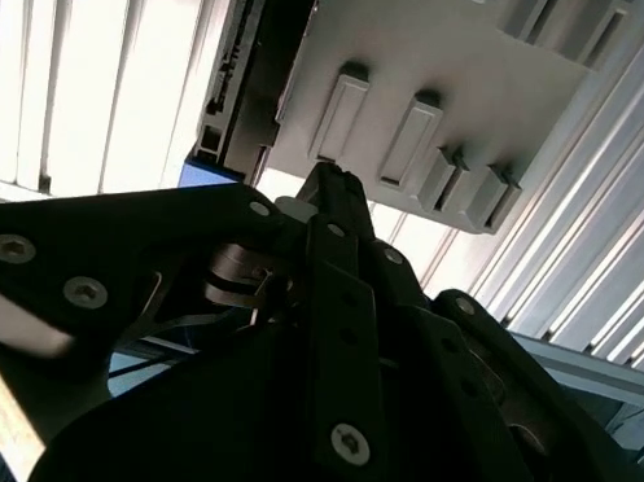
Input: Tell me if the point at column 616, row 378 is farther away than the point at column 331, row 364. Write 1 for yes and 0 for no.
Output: 1
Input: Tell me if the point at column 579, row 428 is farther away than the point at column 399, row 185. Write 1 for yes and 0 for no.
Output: 0
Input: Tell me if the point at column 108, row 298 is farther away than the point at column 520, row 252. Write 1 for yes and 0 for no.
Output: 0
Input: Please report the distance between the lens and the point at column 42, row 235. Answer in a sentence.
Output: Its depth is about 7.8 cm.
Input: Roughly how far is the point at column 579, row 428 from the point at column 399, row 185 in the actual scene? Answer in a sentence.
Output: I get 23.9 cm.
